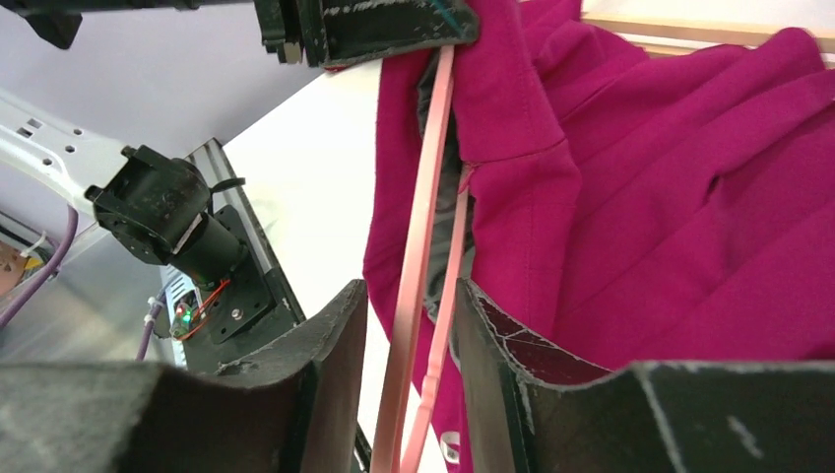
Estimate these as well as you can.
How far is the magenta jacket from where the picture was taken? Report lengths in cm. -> About 30 centimetres
